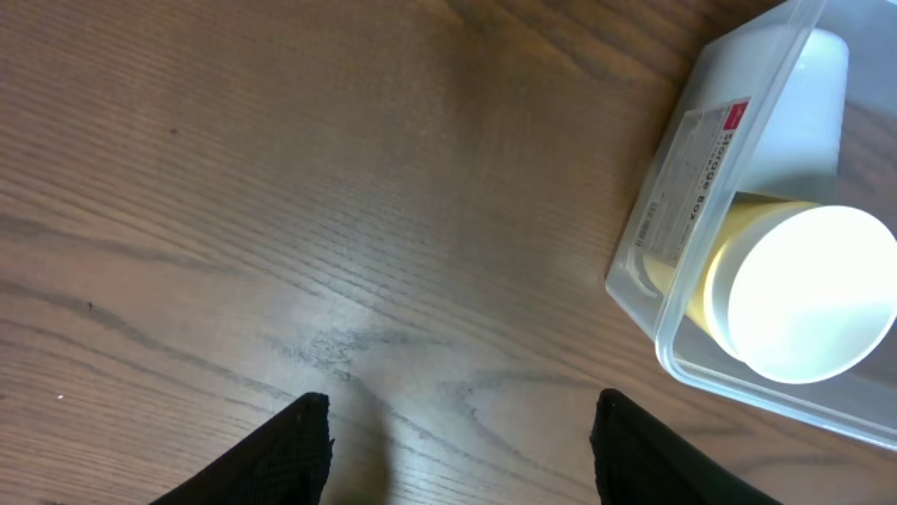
[request] Where along the depth axis is the container at (782, 125), counting from the camera?
[reply] 207 millimeters
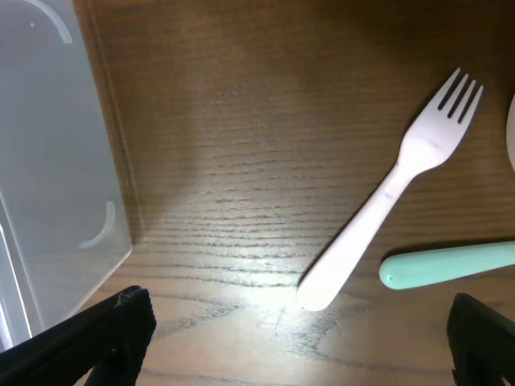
[request] Where along the depth axis is the mint utensil handle at (413, 269), counting from the camera?
[reply] 204 millimeters
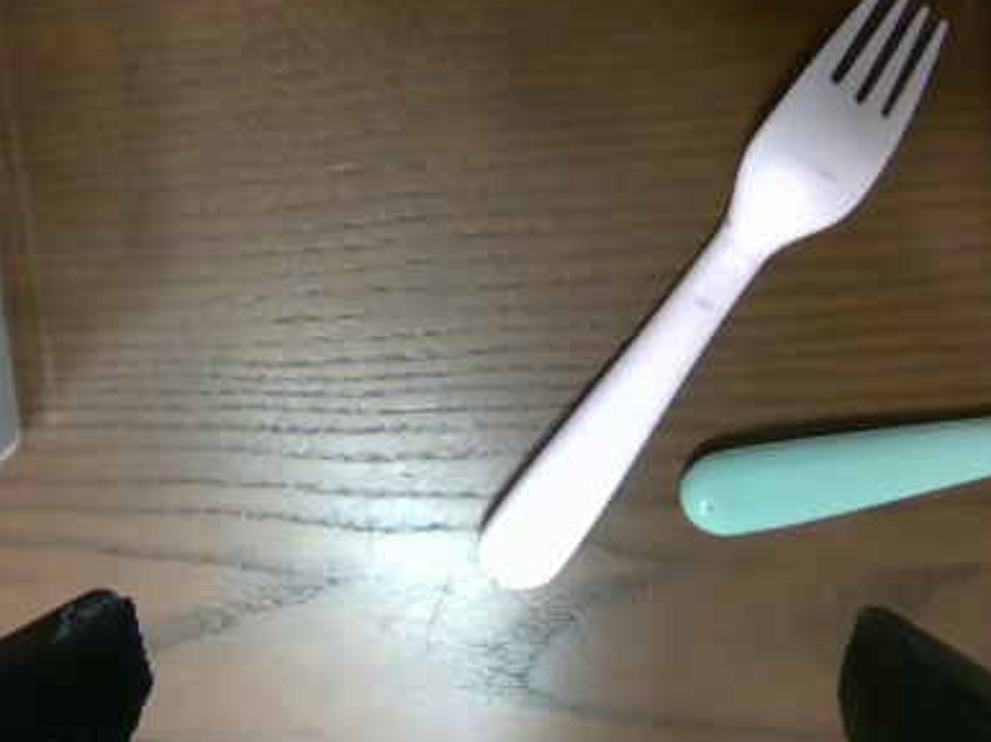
[request] Where along the depth axis is the fork at (827, 137), counting from the camera?
[reply] 167 millimeters
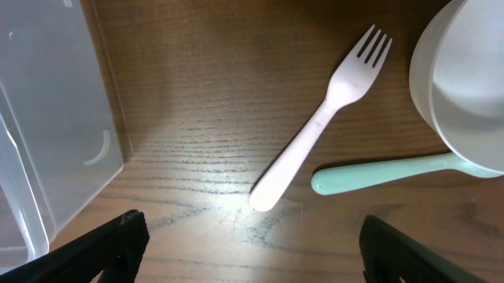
[request] Where along the depth axis is the fork at (354, 75), counting from the camera?
[reply] 169 millimeters
